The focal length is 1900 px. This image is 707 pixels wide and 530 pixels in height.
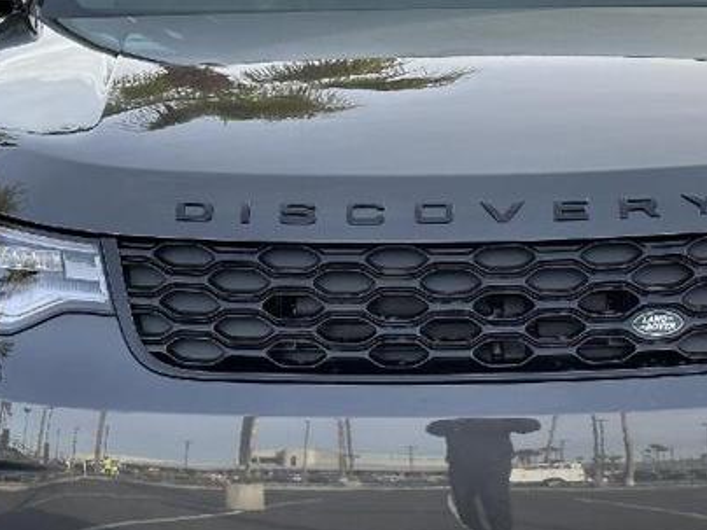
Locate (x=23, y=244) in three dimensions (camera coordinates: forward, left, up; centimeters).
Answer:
(263, 45, 3)

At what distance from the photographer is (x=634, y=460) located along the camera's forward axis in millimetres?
2373

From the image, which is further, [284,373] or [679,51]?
[679,51]

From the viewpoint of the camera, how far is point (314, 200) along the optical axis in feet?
8.29

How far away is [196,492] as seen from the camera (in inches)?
95.0

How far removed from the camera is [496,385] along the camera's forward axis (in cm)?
243

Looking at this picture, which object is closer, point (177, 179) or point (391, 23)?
point (177, 179)

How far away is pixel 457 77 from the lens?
2926 millimetres

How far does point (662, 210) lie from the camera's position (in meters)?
2.49

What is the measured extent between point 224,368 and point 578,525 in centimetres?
50

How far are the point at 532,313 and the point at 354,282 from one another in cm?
24

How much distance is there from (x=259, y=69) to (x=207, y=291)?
0.66 metres

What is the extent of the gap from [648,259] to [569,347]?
159mm

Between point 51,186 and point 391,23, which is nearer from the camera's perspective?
point 51,186

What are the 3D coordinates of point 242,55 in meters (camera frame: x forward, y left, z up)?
(3.20, 0.19, 0.35)

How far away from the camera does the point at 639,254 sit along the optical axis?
2.48 meters

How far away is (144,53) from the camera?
10.7ft

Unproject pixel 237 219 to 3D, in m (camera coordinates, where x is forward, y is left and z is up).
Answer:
(2.53, 0.15, 0.06)

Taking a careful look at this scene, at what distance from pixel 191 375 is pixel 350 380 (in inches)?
8.2

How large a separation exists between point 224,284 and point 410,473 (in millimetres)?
363

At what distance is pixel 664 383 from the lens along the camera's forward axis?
2421mm
